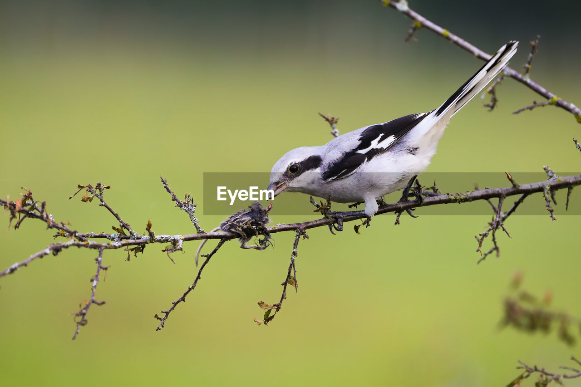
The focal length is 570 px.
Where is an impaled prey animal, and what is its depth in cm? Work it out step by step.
Position in the image: (246, 227)
Edge pixels: (197, 248), (269, 219)
Size in the image = √((269 − 197)² + (248 − 219)²) = 78 px
True size ≈ 6.5 cm
Distance from the camera = focal length × true size / size in the image = 570 × 6.5 / 78 = 47.5 cm
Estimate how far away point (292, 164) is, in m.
0.565
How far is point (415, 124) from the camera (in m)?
0.598
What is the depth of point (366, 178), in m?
0.573
